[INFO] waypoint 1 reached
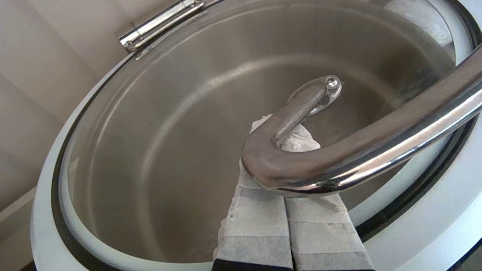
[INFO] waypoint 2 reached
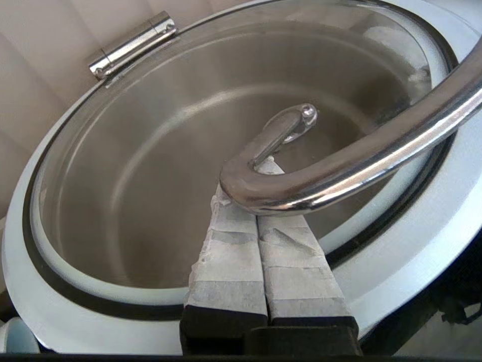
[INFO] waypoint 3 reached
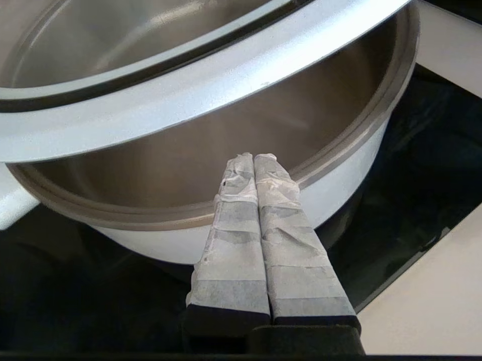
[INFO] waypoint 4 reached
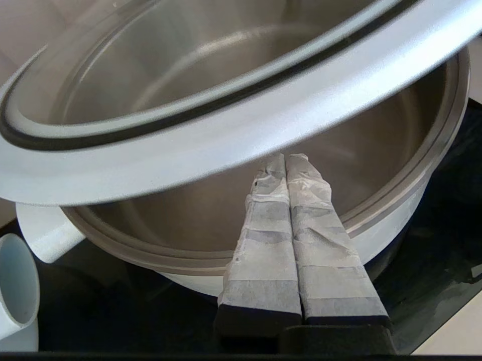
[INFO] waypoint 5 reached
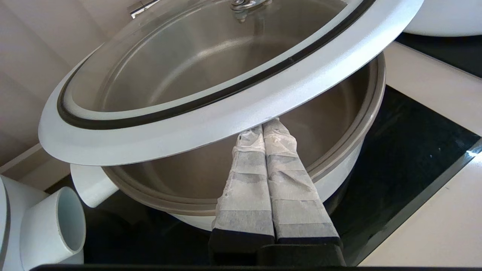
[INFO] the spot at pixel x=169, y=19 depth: 0.362 metres
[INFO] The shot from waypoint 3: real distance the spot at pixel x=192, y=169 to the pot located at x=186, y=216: 0.146 metres
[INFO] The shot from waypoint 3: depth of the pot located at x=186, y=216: 0.174 metres
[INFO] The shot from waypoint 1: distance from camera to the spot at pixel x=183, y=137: 0.367 metres
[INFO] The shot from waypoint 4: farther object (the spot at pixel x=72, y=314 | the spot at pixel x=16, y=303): The spot at pixel x=72, y=314
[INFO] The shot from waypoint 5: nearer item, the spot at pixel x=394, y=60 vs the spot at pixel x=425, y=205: The spot at pixel x=425, y=205
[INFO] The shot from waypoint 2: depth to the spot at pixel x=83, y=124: 0.324 metres
